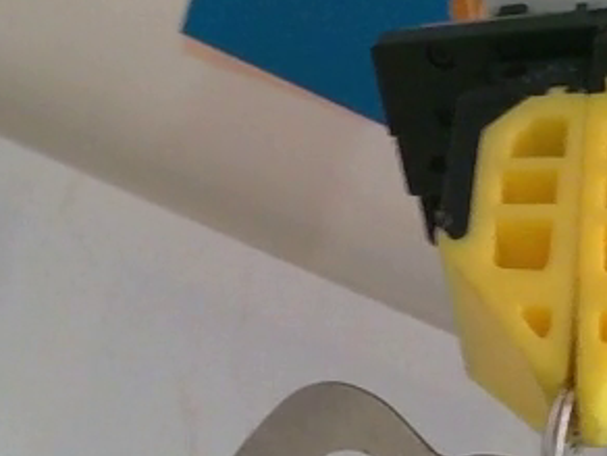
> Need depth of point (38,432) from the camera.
50.1 centimeters.
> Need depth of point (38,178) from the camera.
69.8 centimeters.
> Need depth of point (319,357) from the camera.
63.4 centimeters.
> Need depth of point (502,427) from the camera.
63.4 centimeters.
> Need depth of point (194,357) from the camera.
59.2 centimeters.
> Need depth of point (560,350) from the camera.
12.5 centimeters.
